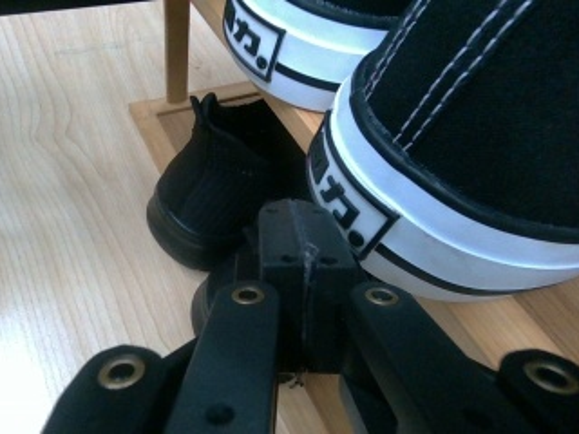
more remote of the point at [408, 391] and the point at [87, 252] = The point at [87, 252].
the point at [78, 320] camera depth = 0.253 m.
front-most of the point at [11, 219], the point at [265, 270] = The point at [265, 270].
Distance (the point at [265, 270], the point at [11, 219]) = 0.286 m.
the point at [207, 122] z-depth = 0.200 m.
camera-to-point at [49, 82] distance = 0.366 m.
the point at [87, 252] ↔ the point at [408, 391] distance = 0.282 m.
